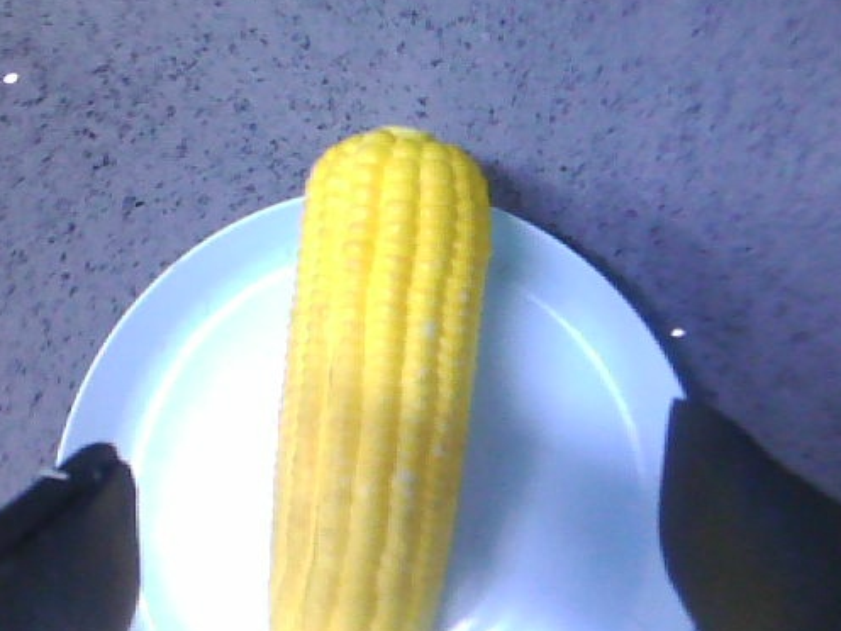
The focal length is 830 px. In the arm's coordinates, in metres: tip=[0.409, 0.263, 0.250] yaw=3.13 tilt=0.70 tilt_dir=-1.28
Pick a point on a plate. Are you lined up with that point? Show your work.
Plate: pixel (560, 603)
Going straight down, the gripper lands at: (518, 513)
Gap right in the picture: about 0.009 m
Gap up in the picture: about -0.023 m
Picture right, in the arm's axes = (cos(yaw), sin(yaw)) = (cos(3.13), sin(3.13)) = (-1.000, 0.012)
Picture up, in the arm's axes = (-sin(yaw), cos(yaw)) = (-0.012, -1.000)
Move = gap right * picture right + gap up * picture up = 0.009 * (-1.000, 0.012) + (-0.023) * (-0.012, -1.000) = (-0.009, 0.023) m
Goal = tip + move = (0.409, 0.263) + (-0.009, 0.023) = (0.400, 0.286) m
Distance to move = sqrt((-0.009)^2 + 0.023^2) = 0.025 m
Lined up (within 0.02 m)? 0.025 >= 0.02, so no
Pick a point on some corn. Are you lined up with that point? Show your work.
Corn: pixel (395, 250)
Going straight down, the gripper lands at: (518, 513)
Gap right in the picture: about -0.017 m
Gap up in the picture: about 0.058 m
Picture right, in the arm's axes = (cos(yaw), sin(yaw)) = (cos(3.13), sin(3.13)) = (-1.000, 0.012)
Picture up, in the arm's axes = (-sin(yaw), cos(yaw)) = (-0.012, -1.000)
Move = gap right * picture right + gap up * picture up = -0.017 * (-1.000, 0.012) + 0.058 * (-0.012, -1.000) = (0.016, -0.058) m
Goal = tip + move = (0.409, 0.263) + (0.016, -0.058) = (0.425, 0.205) m
Distance to move = sqrt(0.016^2 + (-0.058)^2) = 0.060 m
Lined up (within 0.02 m)? 0.060 >= 0.02, so no
